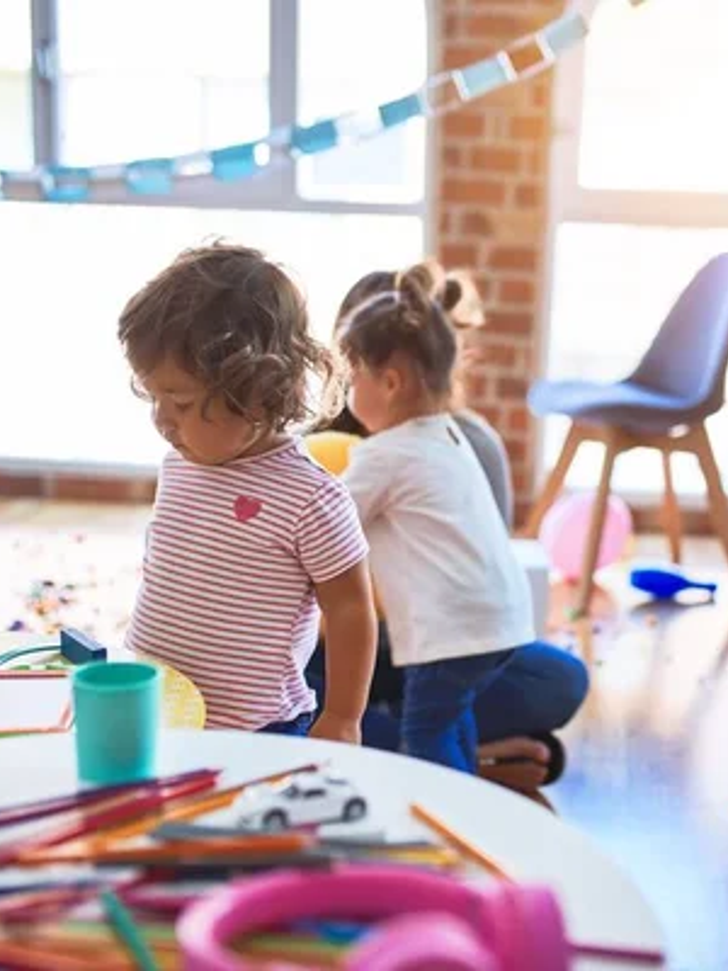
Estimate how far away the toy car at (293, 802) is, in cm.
82.9
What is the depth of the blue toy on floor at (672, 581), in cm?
330.7
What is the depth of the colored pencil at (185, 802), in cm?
83.3
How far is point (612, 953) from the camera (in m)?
0.69
